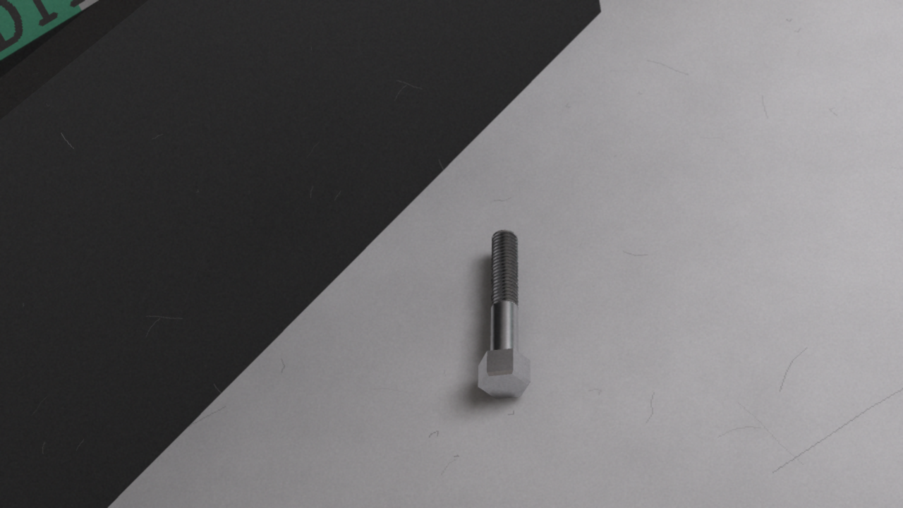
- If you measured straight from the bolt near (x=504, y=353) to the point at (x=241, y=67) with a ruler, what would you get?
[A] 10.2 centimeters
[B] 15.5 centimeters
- A
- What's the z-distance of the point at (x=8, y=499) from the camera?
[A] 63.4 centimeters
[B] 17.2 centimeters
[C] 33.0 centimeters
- C
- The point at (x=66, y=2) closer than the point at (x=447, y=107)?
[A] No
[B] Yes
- B
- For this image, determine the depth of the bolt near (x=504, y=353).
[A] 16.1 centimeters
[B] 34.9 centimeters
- B
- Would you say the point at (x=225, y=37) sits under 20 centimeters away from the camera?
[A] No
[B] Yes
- A
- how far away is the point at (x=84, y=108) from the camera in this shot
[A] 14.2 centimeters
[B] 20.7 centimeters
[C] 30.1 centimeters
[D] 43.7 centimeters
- C
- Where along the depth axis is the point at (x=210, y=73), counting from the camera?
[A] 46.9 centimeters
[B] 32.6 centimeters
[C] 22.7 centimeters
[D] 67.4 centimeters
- B
